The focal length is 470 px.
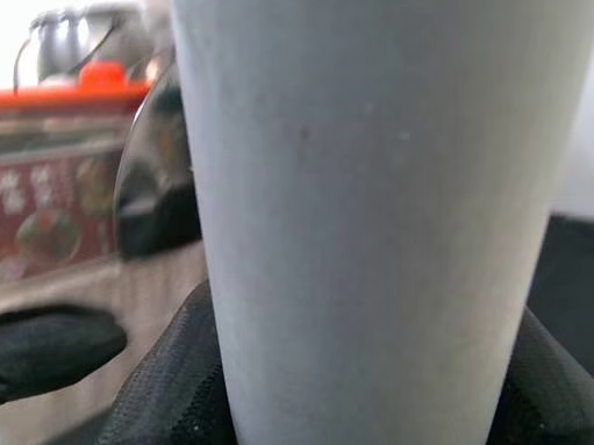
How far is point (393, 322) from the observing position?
0.170 feet

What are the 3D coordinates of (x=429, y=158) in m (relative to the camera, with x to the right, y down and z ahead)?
(0.012, -0.006, 0.044)

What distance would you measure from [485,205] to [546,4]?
1.9 cm

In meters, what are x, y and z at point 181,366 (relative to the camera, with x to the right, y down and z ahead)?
(-0.015, 0.019, 0.063)

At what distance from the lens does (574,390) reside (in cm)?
6.1

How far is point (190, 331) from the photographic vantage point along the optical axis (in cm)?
6.9

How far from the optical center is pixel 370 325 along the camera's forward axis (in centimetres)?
5.2

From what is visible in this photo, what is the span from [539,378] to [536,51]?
42mm

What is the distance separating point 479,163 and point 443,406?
2.9 cm

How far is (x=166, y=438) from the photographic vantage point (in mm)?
56

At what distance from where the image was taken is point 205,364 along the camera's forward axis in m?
0.06

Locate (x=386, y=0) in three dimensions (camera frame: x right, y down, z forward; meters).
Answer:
(0.007, -0.018, 0.039)

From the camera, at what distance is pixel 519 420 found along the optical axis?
0.06 metres

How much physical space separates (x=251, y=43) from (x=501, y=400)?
2.15 inches

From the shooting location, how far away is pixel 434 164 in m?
0.04

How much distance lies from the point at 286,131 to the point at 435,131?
0.046 ft

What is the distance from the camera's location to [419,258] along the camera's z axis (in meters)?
0.05
